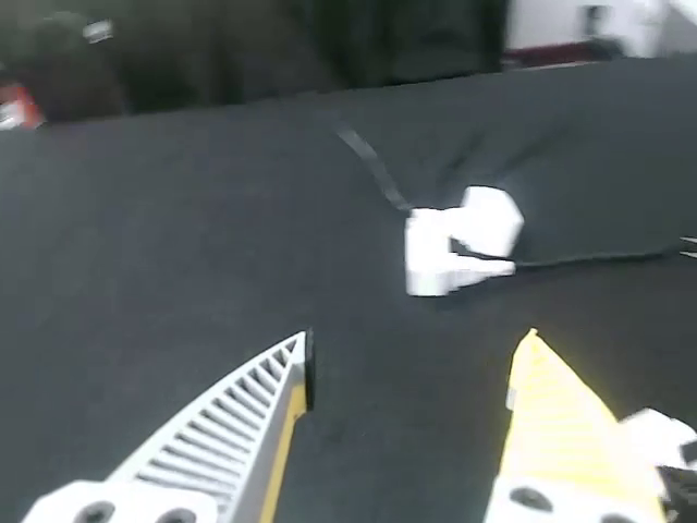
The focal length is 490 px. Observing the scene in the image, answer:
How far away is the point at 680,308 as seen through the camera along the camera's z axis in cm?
27.5

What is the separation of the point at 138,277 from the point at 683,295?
13.30 inches

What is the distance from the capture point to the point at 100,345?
0.313 metres

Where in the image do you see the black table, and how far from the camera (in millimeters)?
[162,240], 360 millimeters

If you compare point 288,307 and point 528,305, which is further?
point 288,307

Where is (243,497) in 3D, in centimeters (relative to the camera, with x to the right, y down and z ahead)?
(-1.4, 3.7, 7.6)

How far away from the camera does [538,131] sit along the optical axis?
375 mm

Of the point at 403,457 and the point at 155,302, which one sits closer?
the point at 403,457

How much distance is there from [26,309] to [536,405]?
35.0 cm

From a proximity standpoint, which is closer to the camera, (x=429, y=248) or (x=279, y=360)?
(x=279, y=360)

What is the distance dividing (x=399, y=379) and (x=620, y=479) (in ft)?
0.666

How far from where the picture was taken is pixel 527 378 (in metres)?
0.101

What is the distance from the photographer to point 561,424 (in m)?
0.087

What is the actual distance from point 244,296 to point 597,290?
0.214 metres

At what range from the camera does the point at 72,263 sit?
0.360m

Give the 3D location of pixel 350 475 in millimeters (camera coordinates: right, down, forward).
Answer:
(7, 110, 248)

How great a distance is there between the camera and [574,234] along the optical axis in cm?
31.4

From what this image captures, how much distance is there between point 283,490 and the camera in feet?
0.813
